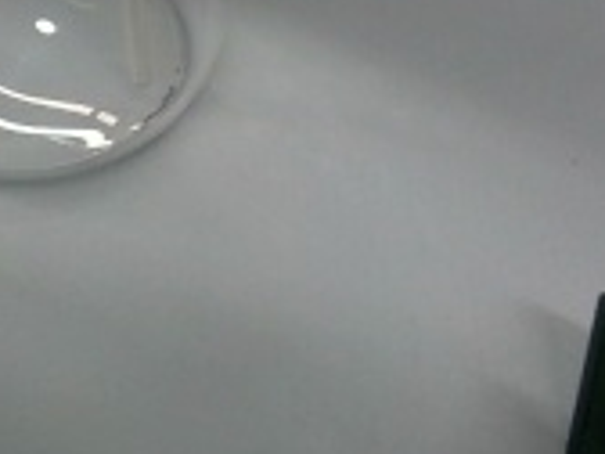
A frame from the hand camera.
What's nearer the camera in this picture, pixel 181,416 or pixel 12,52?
pixel 181,416
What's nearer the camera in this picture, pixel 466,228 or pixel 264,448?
pixel 264,448
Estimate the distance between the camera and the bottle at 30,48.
11.8 centimetres
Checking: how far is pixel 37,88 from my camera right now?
11.5 centimetres
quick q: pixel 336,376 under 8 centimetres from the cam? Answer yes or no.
no
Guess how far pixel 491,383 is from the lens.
10.8 centimetres
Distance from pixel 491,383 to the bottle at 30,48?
8.2 centimetres
